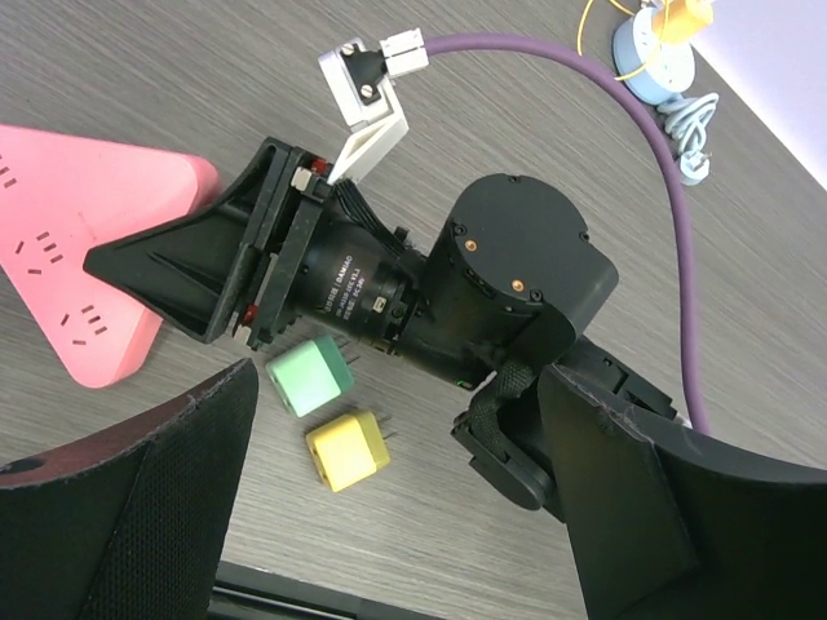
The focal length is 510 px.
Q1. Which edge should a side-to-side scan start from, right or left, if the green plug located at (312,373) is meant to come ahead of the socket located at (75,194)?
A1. right

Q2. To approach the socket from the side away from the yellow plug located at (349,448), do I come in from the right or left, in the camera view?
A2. left

